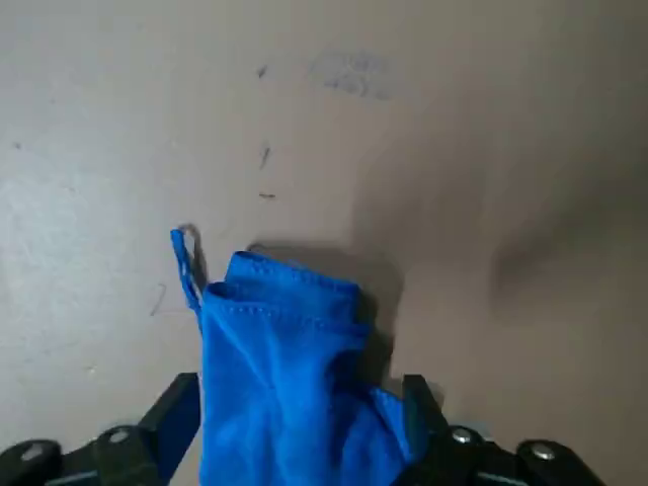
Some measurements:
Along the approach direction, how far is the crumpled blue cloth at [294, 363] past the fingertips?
2.3 centimeters
